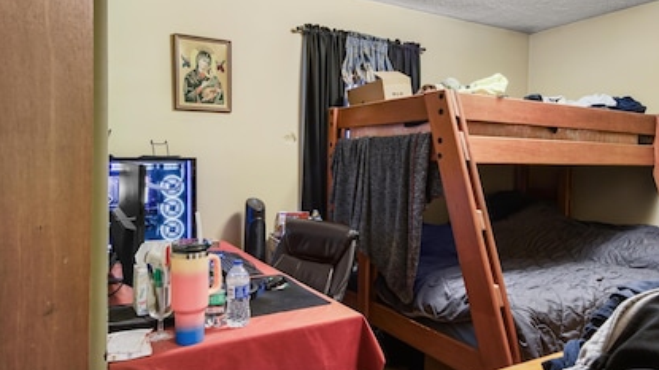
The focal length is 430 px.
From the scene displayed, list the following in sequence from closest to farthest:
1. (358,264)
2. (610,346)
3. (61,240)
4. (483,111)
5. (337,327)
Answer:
(61,240), (610,346), (337,327), (483,111), (358,264)

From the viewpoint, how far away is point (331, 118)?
3.12 metres

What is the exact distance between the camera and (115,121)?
2527 millimetres

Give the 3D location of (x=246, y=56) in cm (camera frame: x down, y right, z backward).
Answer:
(-90, -58, -292)

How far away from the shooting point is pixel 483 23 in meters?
3.93

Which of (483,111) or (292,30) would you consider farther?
(292,30)

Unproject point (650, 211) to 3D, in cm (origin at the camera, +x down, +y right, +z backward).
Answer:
(21, 256, -347)

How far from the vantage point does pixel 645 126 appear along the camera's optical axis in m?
3.23

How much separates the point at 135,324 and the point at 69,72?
43.8 inches

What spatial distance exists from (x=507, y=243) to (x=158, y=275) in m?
2.82

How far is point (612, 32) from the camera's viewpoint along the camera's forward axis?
359cm

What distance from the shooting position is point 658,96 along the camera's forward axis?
336cm

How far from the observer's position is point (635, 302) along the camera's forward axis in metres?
0.82

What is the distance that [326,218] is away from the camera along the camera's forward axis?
320 centimetres

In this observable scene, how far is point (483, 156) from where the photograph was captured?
216cm

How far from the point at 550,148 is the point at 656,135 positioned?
1.46m

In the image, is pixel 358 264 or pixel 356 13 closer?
pixel 358 264

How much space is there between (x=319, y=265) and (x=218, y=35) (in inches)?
67.7

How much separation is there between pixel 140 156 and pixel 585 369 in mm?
2461

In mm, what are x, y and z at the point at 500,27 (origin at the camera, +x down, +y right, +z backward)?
(-1533, 1663, -4076)

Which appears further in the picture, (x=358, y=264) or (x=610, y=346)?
(x=358, y=264)

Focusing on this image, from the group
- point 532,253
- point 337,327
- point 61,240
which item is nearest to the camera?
point 61,240

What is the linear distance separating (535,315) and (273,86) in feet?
7.03
